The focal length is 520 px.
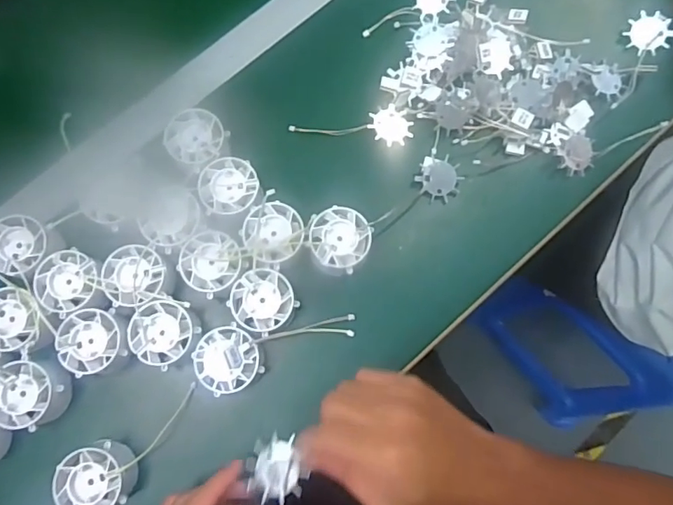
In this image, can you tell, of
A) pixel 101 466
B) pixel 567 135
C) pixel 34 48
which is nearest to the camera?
pixel 101 466

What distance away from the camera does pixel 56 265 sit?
1.314ft

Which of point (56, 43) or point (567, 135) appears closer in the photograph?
point (567, 135)

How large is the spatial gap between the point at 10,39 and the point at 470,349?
879mm

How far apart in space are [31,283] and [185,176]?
14.4 centimetres

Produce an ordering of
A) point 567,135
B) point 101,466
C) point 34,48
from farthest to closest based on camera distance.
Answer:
point 34,48
point 567,135
point 101,466

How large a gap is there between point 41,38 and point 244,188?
0.34 m

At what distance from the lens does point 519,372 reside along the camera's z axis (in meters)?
1.02

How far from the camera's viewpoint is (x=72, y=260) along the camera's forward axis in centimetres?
40.5

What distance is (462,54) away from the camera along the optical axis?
462 millimetres

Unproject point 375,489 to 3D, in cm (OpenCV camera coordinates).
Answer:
(2.4, 15.0, 33.4)

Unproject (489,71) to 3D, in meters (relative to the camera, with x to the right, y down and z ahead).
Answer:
(0.140, -0.167, 0.481)

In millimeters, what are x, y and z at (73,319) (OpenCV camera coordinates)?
(-205, 52, 395)

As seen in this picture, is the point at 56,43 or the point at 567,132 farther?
the point at 56,43

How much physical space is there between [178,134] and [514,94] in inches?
11.49

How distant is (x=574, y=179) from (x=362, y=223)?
7.73 inches

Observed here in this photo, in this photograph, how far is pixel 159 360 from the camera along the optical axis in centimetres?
39.8

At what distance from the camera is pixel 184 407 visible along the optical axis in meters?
0.42

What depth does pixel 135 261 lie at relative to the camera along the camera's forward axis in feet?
1.34

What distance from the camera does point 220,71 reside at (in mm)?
480

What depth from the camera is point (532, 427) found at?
103.3 centimetres

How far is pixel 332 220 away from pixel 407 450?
7.11 inches

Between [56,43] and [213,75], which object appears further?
[56,43]
